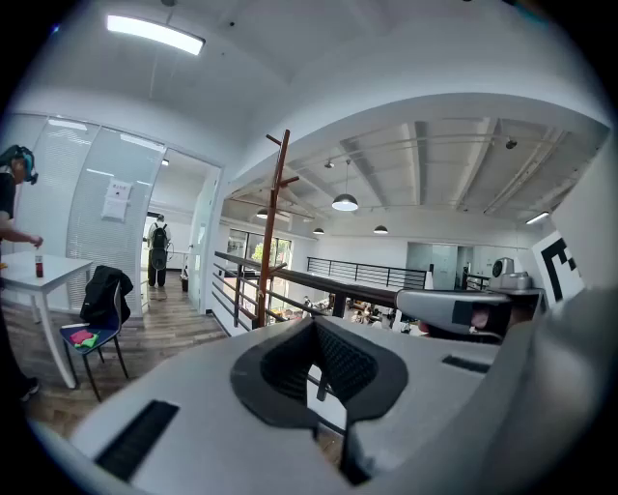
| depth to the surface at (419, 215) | 190.5 in |
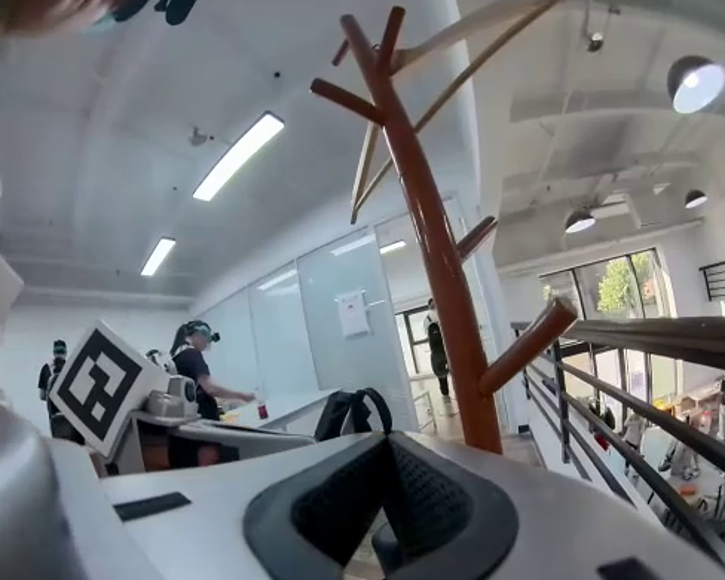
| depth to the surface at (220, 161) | 68.6 in |
